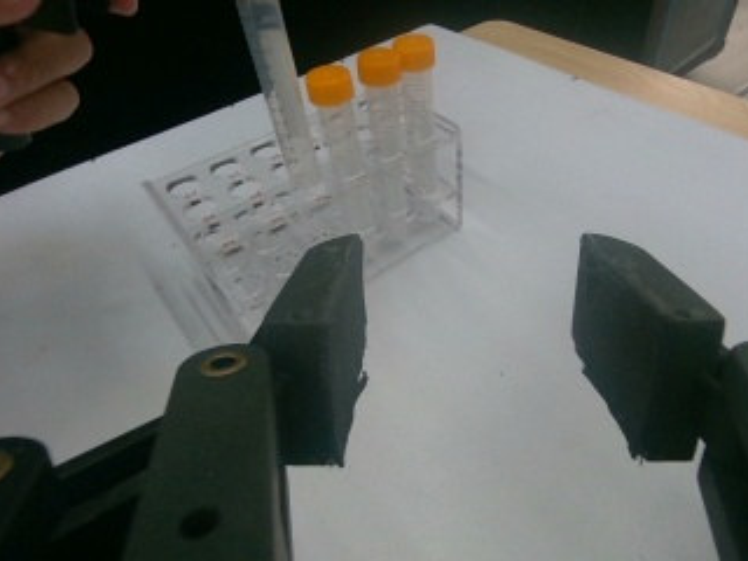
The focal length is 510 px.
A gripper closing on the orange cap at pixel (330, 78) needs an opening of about 19 mm.
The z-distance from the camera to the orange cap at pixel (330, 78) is 225 mm.
